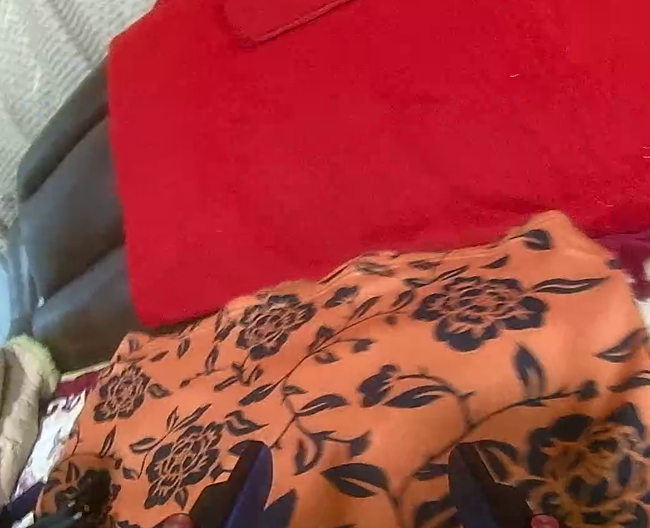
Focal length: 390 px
Identify the one closer to the camera: pixel (310, 289) or pixel (59, 201).
Pixel (310, 289).
Identify the one closer to the camera: pixel (637, 242) or pixel (230, 86).
Pixel (637, 242).
Identify the one closer to the camera: pixel (268, 511) or pixel (522, 195).
Pixel (268, 511).
distance camera pixel (645, 358)
Around 12.3 centimetres.
Estimate the true distance between pixel (522, 195) and pixel (637, 242).
Around 10.9 centimetres.
